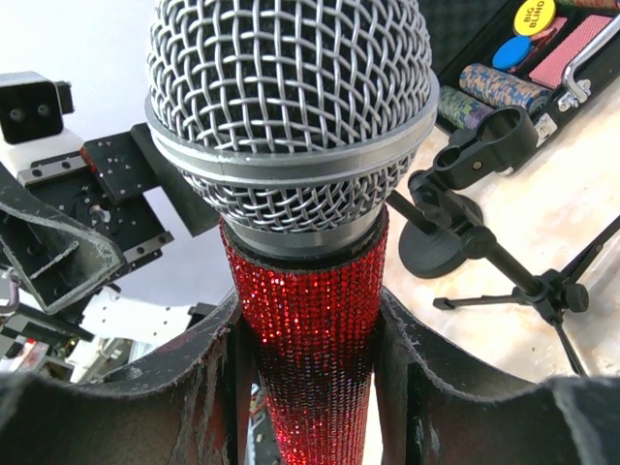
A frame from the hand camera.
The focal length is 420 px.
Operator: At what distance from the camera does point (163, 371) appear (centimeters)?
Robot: The camera is 7.3 centimeters from point (163, 371).
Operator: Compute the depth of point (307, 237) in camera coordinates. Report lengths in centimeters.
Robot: Somewhere near 8.2 centimeters.
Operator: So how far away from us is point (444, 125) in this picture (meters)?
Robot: Looks like 0.557 meters.
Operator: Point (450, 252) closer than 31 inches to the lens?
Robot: yes
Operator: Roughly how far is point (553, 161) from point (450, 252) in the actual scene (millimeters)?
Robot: Around 140 millimeters, point to point.
